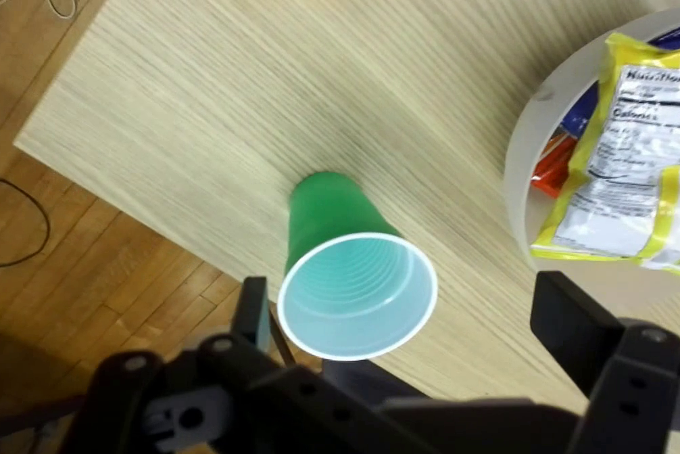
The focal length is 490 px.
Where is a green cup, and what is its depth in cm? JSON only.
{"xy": [359, 291], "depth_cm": 34.1}
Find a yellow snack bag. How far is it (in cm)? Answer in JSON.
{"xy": [662, 127], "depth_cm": 25.3}
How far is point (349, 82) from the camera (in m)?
0.333
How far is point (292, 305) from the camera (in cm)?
29.8
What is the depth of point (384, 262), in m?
0.336
